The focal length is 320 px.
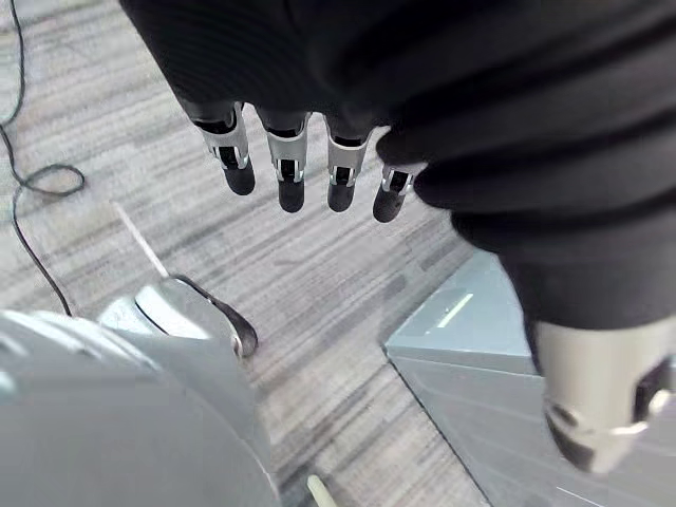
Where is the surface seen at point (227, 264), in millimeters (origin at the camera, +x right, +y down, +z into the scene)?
(-214, 1, 572)

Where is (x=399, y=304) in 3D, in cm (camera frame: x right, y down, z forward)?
(11.2, 8.6, 67.2)

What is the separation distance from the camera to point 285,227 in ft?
2.043

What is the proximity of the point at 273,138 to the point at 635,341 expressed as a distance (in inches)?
5.11

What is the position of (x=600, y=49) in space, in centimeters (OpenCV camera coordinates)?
(2.9, -2.4, 3.6)

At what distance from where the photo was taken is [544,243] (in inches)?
2.09

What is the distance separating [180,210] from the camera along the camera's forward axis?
22.21 inches

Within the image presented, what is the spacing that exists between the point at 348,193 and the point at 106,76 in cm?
64.8

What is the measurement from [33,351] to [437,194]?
17.6cm

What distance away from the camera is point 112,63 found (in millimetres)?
567

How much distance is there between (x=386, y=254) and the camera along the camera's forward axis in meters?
0.684

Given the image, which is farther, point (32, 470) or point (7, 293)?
point (7, 293)

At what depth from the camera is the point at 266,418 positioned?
1.778 ft

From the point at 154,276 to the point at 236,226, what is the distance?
0.157m

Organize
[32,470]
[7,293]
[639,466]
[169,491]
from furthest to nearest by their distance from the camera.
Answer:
[7,293] → [639,466] → [169,491] → [32,470]

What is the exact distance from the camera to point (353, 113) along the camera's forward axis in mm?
62

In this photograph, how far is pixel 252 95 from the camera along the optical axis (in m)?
0.073

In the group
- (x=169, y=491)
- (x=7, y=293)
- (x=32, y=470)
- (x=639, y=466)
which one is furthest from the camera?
(x=7, y=293)

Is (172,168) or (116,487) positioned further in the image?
(172,168)

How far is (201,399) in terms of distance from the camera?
200mm

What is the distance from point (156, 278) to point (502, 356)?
20.83 inches

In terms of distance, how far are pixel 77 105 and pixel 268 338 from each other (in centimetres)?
51.4
